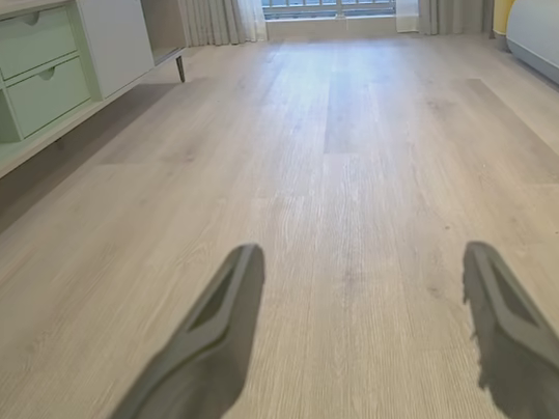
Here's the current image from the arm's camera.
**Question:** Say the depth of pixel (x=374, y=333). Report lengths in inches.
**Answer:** Its depth is about 34.1 inches.

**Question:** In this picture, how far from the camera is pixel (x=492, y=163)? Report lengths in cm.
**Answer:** 142.2 centimeters or so.

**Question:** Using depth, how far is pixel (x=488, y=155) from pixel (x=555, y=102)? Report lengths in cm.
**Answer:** Looks like 66.7 centimeters.

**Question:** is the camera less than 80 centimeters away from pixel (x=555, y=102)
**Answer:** no

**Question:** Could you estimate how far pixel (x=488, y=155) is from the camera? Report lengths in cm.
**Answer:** The depth is 148.1 centimeters.

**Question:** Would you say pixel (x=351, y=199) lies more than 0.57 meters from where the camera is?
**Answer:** yes

